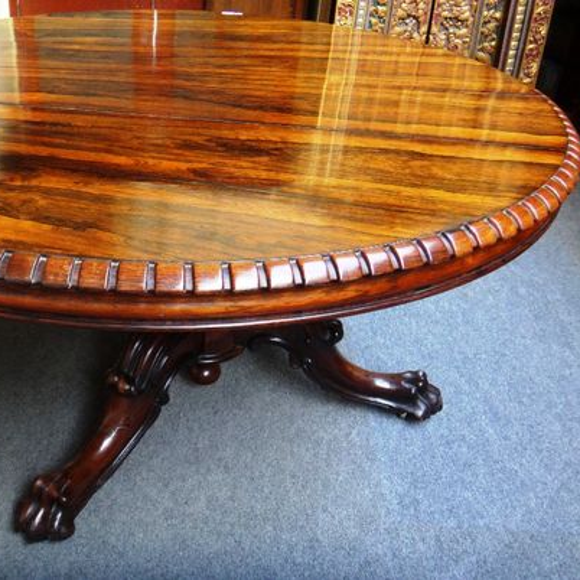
Tell which is farther away: the table leg with claw foot near <110, 435> or the round dining table near <165, 189>. -> the table leg with claw foot
What depth would a depth sensor at the camera report for the carved lion paw foot near <45, 510>, in metres? No need to be exact. -> 2.1 m
How far is pixel <528, 456> beyond pixel <318, 256> as seen from the camera, in metres? No need to be exact. -> 0.8 m
What's the depth of pixel <215, 248> in this frame, in metres? No need to be exact. -> 1.6 m
How far away from the viewer does pixel <269, 286> sit, in metres? No need to be exact. -> 1.5 m
Now find how far the carved lion paw foot near <45, 510> is from the table leg with claw foot near <110, 435>. (in metres) No need to be exact. -> 0.2 m
